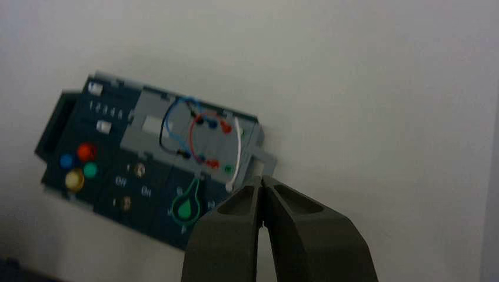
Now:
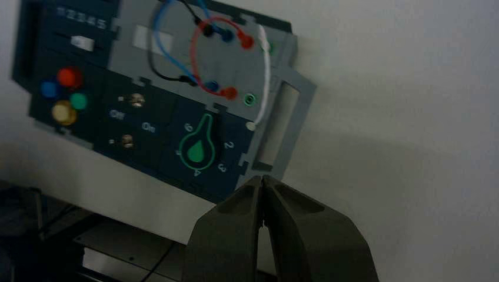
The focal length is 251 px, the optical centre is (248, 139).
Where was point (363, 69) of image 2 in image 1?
[311, 148]
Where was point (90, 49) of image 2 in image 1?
[107, 130]
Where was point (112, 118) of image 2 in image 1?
[117, 183]
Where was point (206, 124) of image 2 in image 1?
[194, 186]
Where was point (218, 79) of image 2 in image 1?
[205, 153]
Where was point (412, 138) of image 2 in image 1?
[352, 199]
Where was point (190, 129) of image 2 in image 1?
[181, 191]
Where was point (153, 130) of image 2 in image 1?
[149, 193]
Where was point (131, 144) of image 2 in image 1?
[129, 205]
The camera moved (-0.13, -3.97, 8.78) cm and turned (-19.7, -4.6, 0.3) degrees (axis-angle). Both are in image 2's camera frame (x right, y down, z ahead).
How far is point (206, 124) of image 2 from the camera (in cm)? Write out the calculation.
Match in image 1: (194, 186)
Lens distortion: small
Without the rotation = (194, 186) rotated by (19.7, 4.6, -0.3) degrees = (215, 99)
Parallax in y = 99 - 124 = -25 px
Pixels from centre = 99 - 139 = -40 px
Depth = (focal length × move down - pixels from centre × move ahead) / parallax = (251 × (-3.97) - (-40) × 8.78) / (-25) = (-996.47 - (-351.2)) / (-25) = -645.27 / (-25) = 25.8 cm
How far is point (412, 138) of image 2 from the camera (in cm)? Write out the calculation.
Match in image 1: (352, 199)
Lens distortion: small
Without the rotation = (352, 199) rotated by (19.7, 4.6, -0.3) degrees = (374, 111)
Parallax in x = 374 - 412 = -38 px
Pixels from centre = 374 - 248 = 126 px
Depth = (focal length × move right - pixels from centre × move ahead) / parallax = (251 × (-0.13) - 126 × 8.78) / (-38) = (-32.63 - 1106.28) / (-38) = -1138.91 / (-38) = 30.0 cm
